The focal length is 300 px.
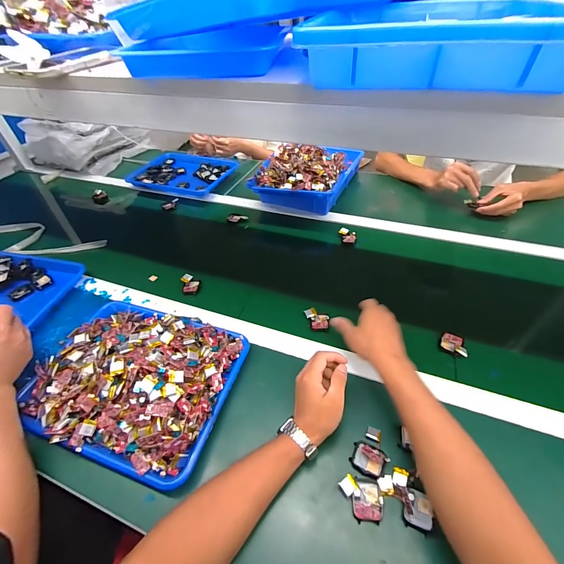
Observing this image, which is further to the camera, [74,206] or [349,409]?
[74,206]

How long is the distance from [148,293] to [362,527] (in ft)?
1.875

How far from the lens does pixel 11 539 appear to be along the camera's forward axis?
0.359 meters

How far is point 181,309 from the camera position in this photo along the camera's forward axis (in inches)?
22.93

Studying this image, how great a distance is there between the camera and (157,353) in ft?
1.576

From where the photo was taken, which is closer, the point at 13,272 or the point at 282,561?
the point at 282,561

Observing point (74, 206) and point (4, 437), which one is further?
point (74, 206)

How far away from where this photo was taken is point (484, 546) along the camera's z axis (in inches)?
11.16

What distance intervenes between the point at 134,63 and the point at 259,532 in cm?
54.7

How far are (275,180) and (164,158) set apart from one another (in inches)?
20.70

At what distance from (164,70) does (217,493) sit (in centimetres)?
47.8

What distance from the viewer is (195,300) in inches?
25.17

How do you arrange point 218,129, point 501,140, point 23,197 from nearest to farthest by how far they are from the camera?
point 501,140
point 218,129
point 23,197

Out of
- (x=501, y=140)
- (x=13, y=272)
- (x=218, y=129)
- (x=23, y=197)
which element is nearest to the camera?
(x=501, y=140)

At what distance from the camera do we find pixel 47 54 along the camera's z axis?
0.461 m

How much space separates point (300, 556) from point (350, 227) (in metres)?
0.638

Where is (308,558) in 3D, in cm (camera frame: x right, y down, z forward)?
(3.1, 32.3, 35.4)

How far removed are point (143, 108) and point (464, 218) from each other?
841 mm

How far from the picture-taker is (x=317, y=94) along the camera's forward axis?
28.3cm

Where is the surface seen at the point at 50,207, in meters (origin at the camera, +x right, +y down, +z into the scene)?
(-0.961, -0.312, 1.240)

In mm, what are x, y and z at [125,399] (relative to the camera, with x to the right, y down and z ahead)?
(-232, 175, 449)

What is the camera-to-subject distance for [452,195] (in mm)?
853

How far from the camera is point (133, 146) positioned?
3.842 feet
